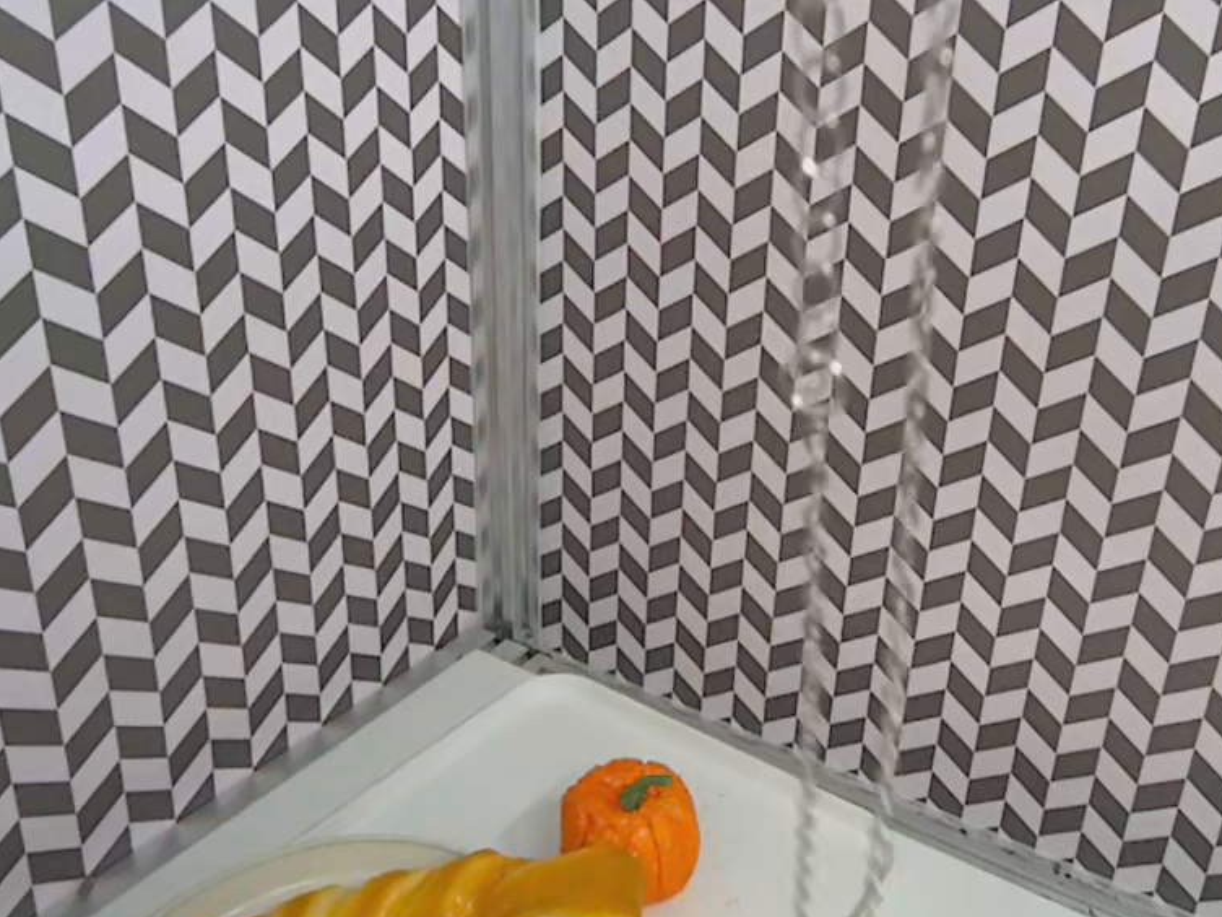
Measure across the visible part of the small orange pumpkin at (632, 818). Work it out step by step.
Physical size ≈ 7.1 cm
Edges: (575, 783), (698, 860)
Size in pixels = √((698 - 575)² + (860 - 783)²) = 145 px
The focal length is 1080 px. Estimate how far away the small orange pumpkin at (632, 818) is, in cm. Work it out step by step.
Depth = focal length × physical size / size in pixels = 1080 × 7.1 / 145 = 52.9 cm
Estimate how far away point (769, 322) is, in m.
0.635
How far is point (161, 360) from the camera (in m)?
0.510
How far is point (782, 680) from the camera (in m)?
0.715
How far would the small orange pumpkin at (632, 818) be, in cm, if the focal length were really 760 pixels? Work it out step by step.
Depth = focal length × physical size / size in pixels = 760 × 7.1 / 145 = 37.2 cm
